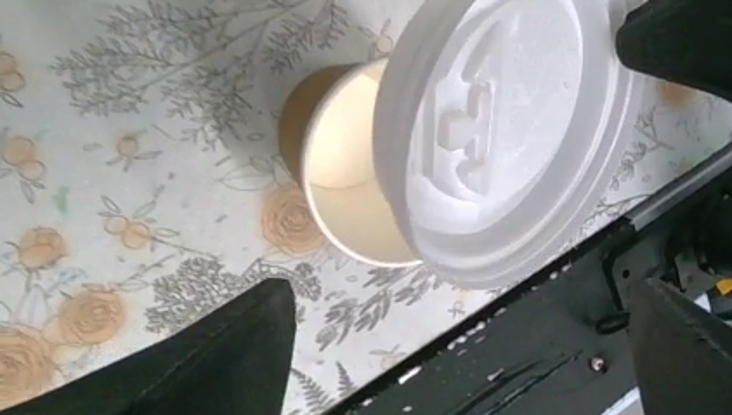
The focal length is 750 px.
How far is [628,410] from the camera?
51.0 centimetres

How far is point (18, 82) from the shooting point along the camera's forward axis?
0.332m

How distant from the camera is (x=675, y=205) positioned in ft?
1.573

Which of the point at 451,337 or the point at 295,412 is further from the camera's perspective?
the point at 451,337

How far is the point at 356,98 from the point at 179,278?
12.3cm

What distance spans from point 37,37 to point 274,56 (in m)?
0.099

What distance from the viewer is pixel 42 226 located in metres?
0.350

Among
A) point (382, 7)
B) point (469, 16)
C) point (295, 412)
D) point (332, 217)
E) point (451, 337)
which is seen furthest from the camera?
point (451, 337)

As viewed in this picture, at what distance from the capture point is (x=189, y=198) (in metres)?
0.369

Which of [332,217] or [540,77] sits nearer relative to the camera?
[540,77]

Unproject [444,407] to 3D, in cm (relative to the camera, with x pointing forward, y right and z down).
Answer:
(45.2, 4.9, 12.1)

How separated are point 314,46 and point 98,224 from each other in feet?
0.425

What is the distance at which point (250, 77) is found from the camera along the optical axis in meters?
0.365

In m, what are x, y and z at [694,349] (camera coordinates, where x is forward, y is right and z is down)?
(0.099, 0.046, 0.020)

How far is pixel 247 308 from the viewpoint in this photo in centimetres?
12.7

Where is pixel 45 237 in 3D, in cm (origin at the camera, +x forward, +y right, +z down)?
(35.1, -13.9, 1.3)

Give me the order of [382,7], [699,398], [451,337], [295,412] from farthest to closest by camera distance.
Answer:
1. [451,337]
2. [295,412]
3. [382,7]
4. [699,398]

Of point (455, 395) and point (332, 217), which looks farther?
point (455, 395)

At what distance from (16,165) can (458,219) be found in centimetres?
22.5

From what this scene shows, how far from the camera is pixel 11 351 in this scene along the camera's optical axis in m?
0.359

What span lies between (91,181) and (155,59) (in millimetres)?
61

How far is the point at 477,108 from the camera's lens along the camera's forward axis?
188 mm

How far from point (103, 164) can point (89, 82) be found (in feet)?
0.119
